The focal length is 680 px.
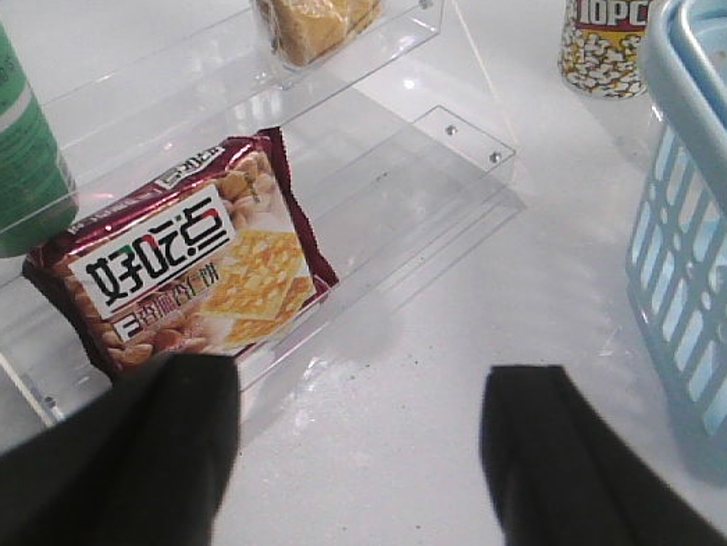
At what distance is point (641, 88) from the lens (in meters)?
0.573

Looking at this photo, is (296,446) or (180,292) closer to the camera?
(180,292)

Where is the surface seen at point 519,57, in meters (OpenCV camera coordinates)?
(0.143, -0.198, 0.621)

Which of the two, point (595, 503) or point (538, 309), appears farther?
point (538, 309)

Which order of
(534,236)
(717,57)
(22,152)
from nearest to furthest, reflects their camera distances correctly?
(22,152), (717,57), (534,236)

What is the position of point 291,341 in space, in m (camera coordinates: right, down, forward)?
(-0.046, 0.043, 0.437)

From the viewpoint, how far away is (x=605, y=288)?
456 mm

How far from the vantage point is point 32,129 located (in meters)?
0.322

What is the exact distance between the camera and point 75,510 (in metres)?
0.078

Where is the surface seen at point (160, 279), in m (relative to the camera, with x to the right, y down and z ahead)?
(-0.103, 0.003, 0.349)

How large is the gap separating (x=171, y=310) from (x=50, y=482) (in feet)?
0.954

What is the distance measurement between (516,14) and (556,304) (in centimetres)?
35.0

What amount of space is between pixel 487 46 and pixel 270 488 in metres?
0.448

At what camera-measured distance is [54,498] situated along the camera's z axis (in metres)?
0.076

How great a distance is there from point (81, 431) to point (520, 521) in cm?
5.8

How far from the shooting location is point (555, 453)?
9.2 centimetres

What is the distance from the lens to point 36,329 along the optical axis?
445 mm

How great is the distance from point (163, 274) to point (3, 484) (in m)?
0.280

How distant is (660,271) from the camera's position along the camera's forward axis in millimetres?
389

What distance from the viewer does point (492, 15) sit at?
2.179ft

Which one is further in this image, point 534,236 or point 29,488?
point 534,236

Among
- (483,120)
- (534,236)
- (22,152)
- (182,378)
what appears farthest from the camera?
(483,120)

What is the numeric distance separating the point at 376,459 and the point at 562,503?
0.316 metres
